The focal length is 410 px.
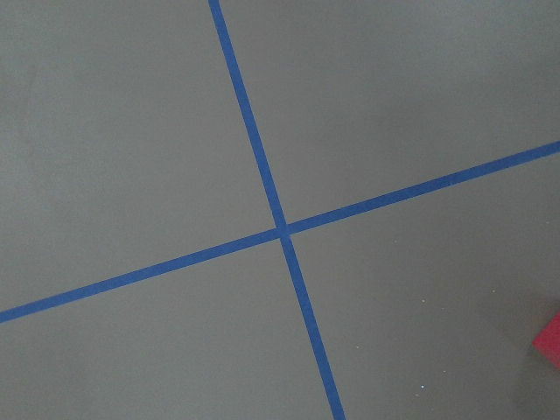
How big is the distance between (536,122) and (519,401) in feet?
0.827

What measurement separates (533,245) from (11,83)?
531mm

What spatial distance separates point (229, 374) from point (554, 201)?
1.104 feet

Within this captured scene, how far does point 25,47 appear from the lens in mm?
416

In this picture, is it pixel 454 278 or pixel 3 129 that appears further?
pixel 3 129

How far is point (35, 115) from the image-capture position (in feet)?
1.341

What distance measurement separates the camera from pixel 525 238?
368mm

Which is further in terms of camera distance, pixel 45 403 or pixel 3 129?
pixel 3 129

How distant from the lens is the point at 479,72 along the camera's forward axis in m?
0.384

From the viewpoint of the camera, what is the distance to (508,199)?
0.372m

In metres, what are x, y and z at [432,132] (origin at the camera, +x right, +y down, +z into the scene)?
(0.143, -0.075, 0.382)

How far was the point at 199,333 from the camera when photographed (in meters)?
0.379

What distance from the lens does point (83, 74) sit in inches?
16.11

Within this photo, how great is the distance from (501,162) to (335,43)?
0.193 m

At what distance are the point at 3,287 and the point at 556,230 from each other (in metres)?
0.526

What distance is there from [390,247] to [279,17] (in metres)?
0.249

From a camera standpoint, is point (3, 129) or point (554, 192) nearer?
point (554, 192)

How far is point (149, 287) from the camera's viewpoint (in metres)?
0.386

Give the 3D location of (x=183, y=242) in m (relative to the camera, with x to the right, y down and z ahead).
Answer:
(-0.092, 0.030, 0.388)

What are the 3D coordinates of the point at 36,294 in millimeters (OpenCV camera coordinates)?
(-236, 80, 393)

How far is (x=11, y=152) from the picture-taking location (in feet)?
1.335
